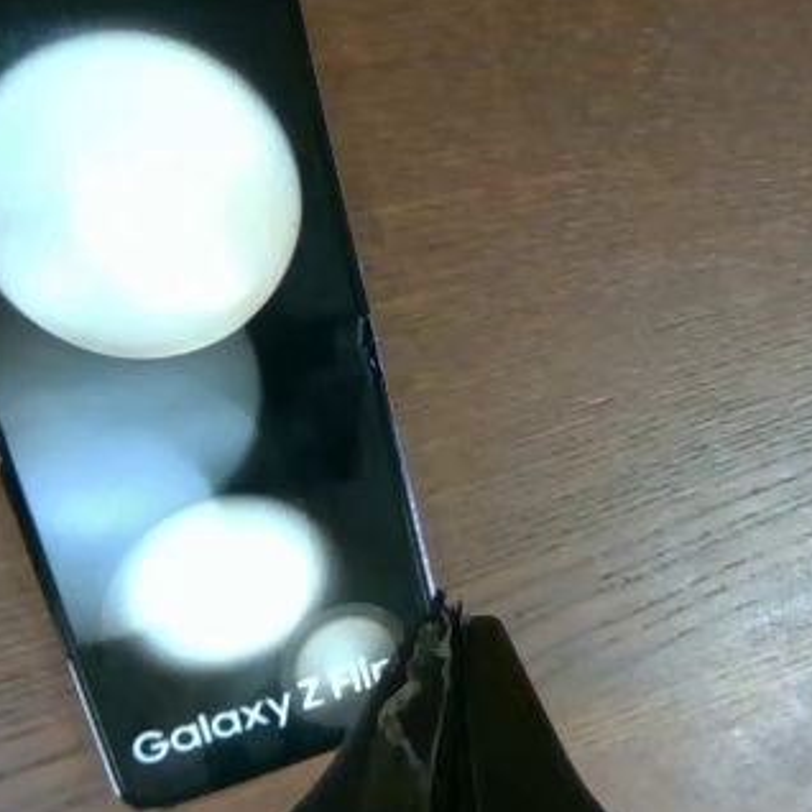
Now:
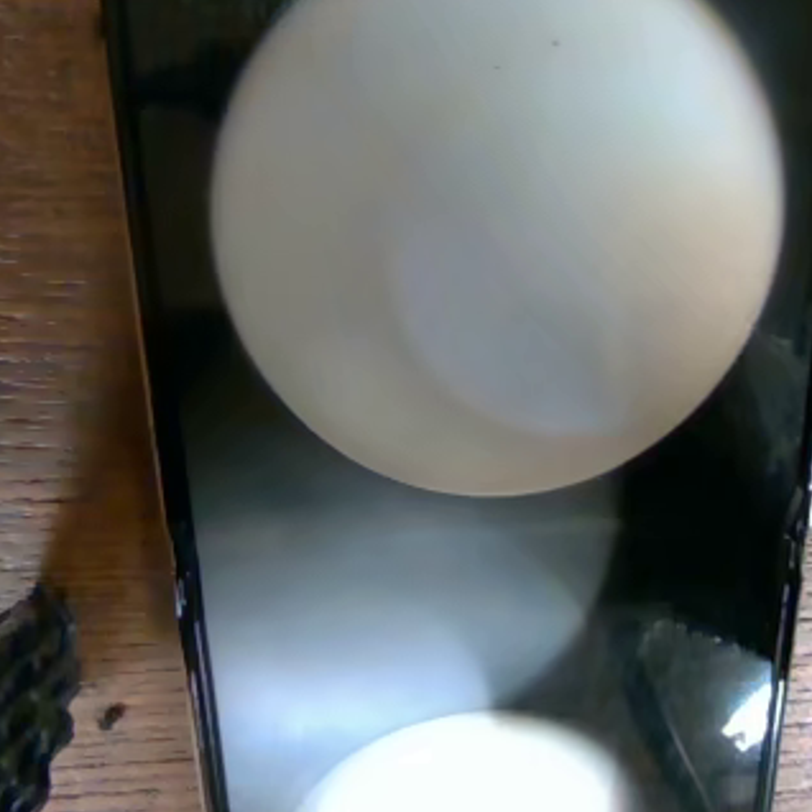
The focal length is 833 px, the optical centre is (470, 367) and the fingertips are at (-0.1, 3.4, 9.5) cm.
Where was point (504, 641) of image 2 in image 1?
[209, 448]
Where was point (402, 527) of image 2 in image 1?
[126, 386]
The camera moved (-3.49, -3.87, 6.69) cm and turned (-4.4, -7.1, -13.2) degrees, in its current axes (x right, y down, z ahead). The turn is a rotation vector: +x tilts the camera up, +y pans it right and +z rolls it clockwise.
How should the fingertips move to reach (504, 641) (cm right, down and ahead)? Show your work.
In image 1: (209, 448)
Lens distortion: small
With the camera's turn undone = (209, 448) rotated by (4.4, 7.1, 13.2) degrees = (314, 335)
Disparity in y = 335 - 641 = -306 px
Pixels from centre = 335 - 367 = -32 px
Depth = (focal length * move down - pixels from centre * move ahead) / disparity = (833 * (-3.87) - (-32) * 6.69) / (-306) = (-3223.71 - (-214.08)) / (-306) = -3009.63 / (-306) = 9.8 cm
Right of the camera = (x - centre x) * depth / focal length = (504 - 470) * 9.8 / 833 = 0.4 cm
Down from the camera = (y - centre y) * depth / focal length = (641 - 367) * 9.8 / 833 = 3.2 cm
Offset = (right, down, depth) - fingertips = (0.4, 3.2, 9.8) - (-0.1, 3.4, 9.5) = (0.5, -0.2, 0.3) cm
Between the fingers? yes
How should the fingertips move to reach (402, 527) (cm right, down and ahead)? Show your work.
In image 1: (126, 386)
Lens distortion: small
With the camera's turn undone = (126, 386) rotated by (4.4, 7.1, 13.2) degrees = (251, 258)
Disparity in y = 258 - 527 = -269 px
Pixels from centre = 258 - 367 = -109 px
Depth = (focal length * move down - pixels from centre * move ahead) / disparity = (833 * (-3.87) - (-109) * 6.69) / (-269) = (-3223.71 - (-729.21)) / (-269) = -2494.5 / (-269) = 9.3 cm
Right of the camera = (x - centre x) * depth / focal length = (402 - 470) * 9.3 / 833 = -0.8 cm
Down from the camera = (y - centre y) * depth / focal length = (527 - 367) * 9.3 / 833 = 1.8 cm
Offset = (right, down, depth) - fingertips = (-0.8, 1.8, 9.3) - (-0.1, 3.4, 9.5) = (-0.7, -1.6, -0.2) cm
Between the fingers? maybe
